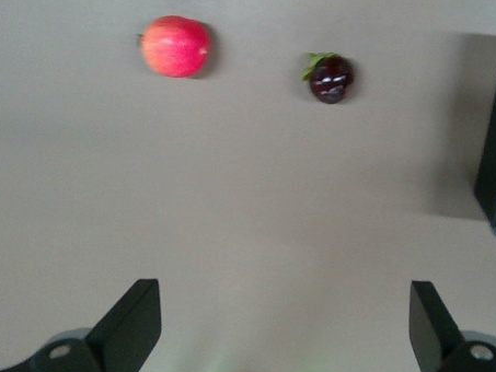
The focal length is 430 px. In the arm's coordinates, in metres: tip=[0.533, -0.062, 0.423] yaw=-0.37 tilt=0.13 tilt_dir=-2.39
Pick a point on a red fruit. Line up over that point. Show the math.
Red fruit: pixel (174, 44)
Going straight down, the gripper lands at: (321, 124)
Gap right in the image ≈ -0.168 m
Gap up in the image ≈ 0.110 m
Image right, in the arm's axes = (cos(yaw), sin(yaw)) = (cos(-0.37), sin(-0.37)) = (0.932, -0.362)
Image up, in the arm's axes = (-sin(yaw), cos(yaw)) = (0.362, 0.932)
Move = gap right × image right + gap up × image up = -0.168 × (0.932, -0.362) + 0.110 × (0.362, 0.932) = (-0.117, 0.163) m
New position = tip + move = (0.533, -0.062) + (-0.117, 0.163) = (0.416, 0.101) m
Length of the move = √((-0.117)² + 0.163²) = 0.201 m
Lined up to begin with (within 0.02 m)? 0.201 ≥ 0.02, so no
